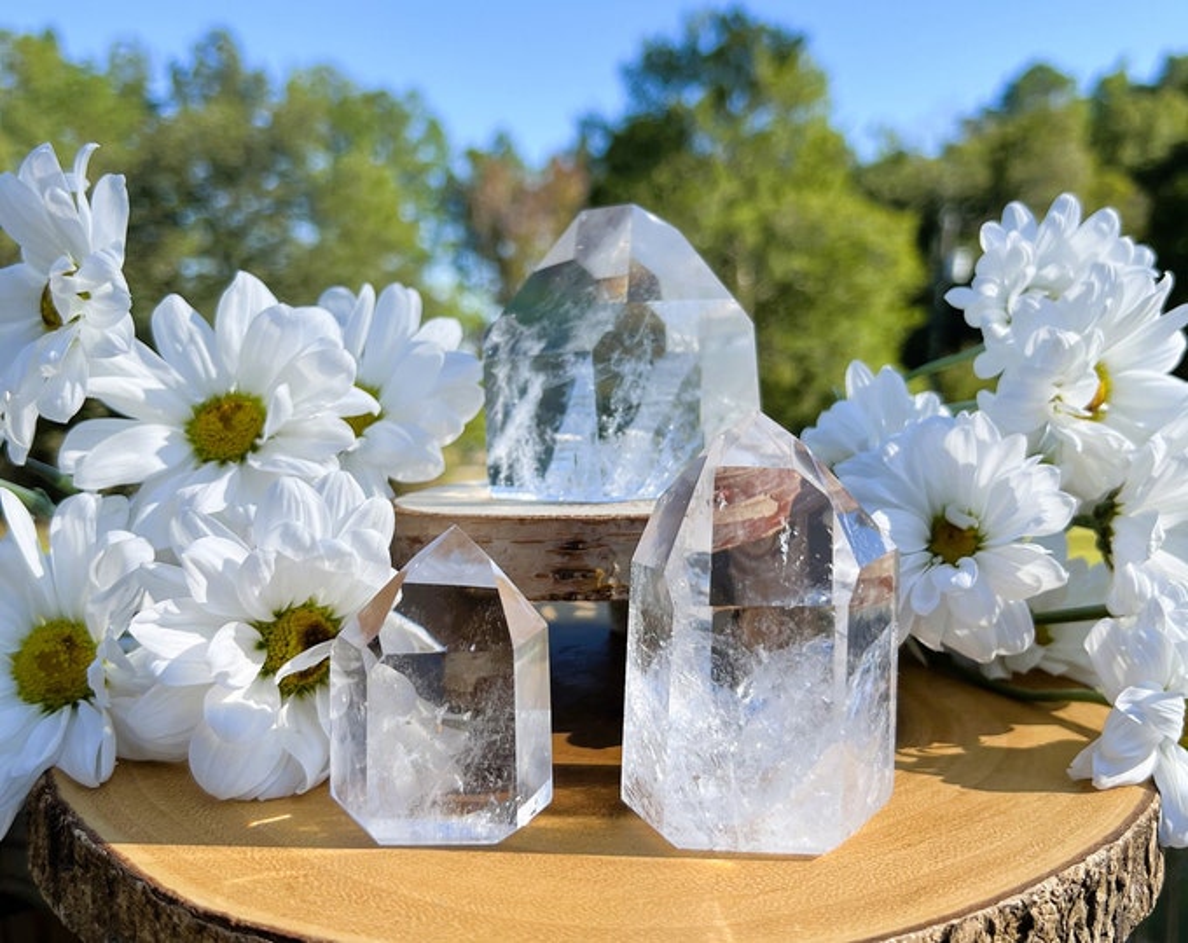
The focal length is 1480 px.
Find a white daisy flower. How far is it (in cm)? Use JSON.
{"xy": [259, 636], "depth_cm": 27.6}
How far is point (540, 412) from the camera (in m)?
0.333
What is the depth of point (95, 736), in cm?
28.1
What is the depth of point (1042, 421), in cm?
31.3
